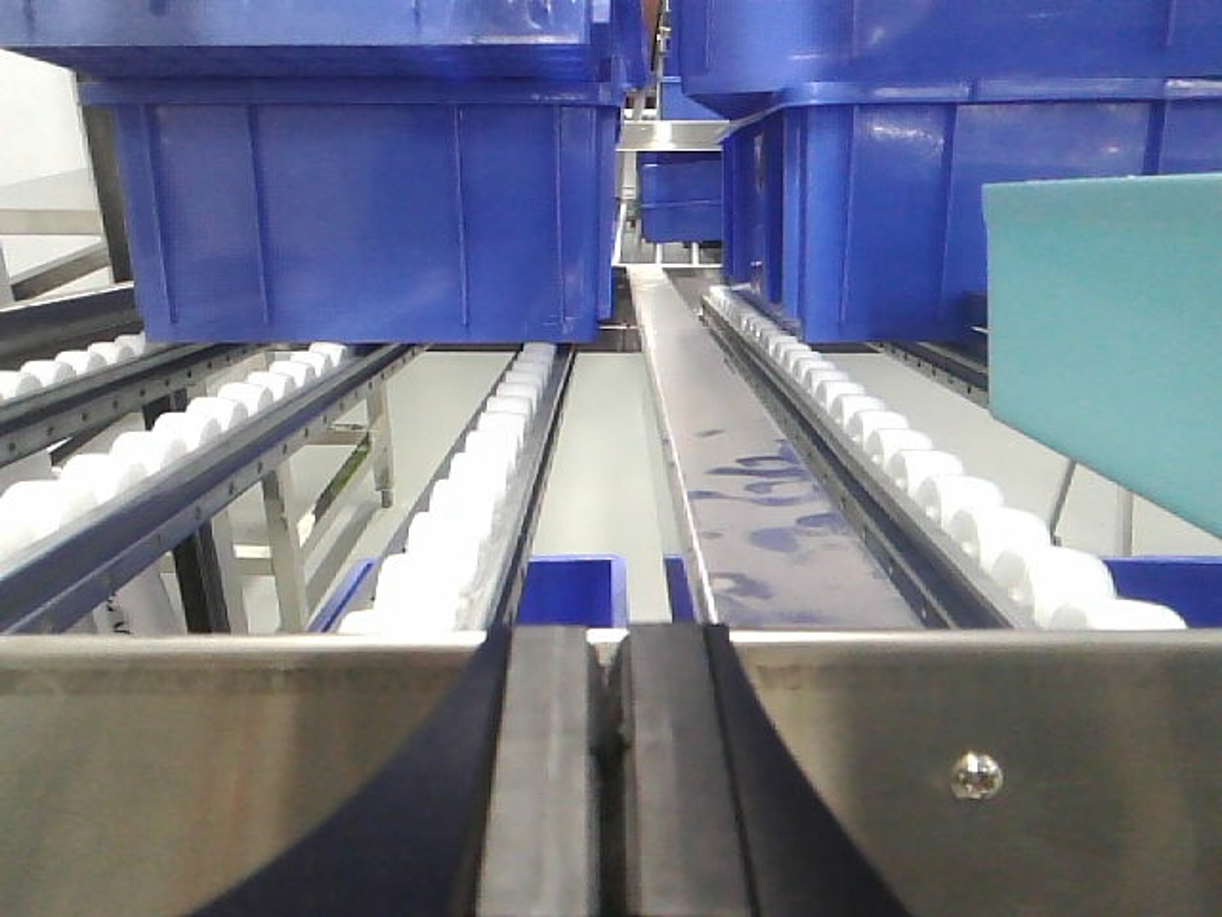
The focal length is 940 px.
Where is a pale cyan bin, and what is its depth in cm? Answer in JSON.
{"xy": [1104, 266], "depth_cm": 33.5}
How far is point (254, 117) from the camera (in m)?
0.612
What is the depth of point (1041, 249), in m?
0.377
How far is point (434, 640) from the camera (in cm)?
15.4
